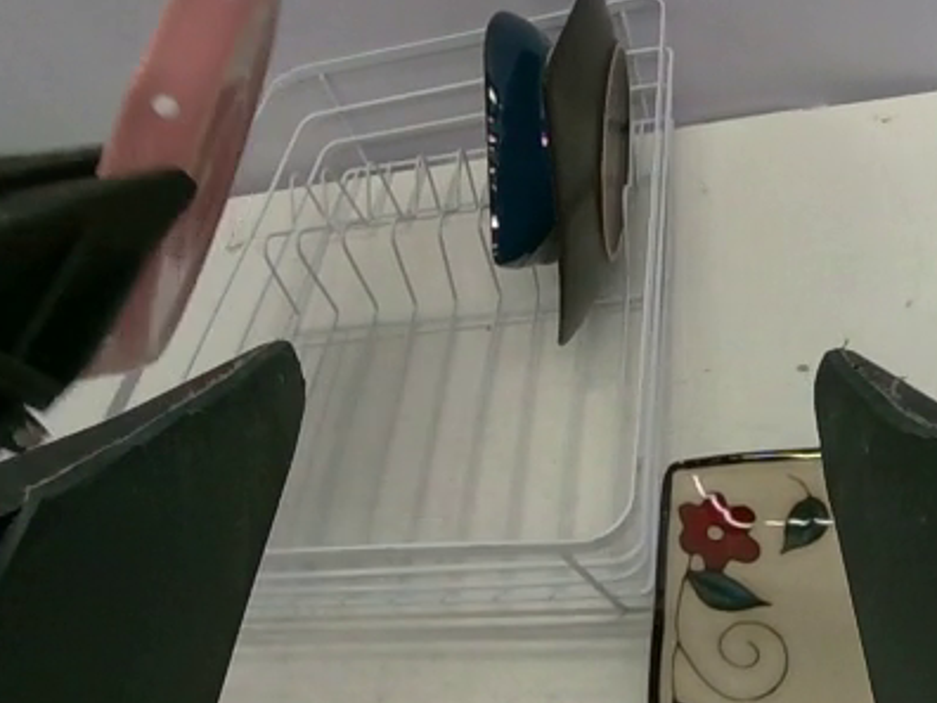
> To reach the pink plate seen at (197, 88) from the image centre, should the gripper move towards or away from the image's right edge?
away from
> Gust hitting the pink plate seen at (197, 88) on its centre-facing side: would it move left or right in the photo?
left
